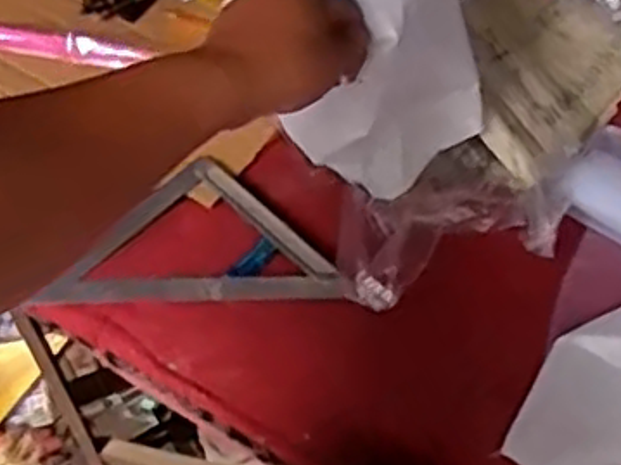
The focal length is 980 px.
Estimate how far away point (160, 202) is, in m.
0.86
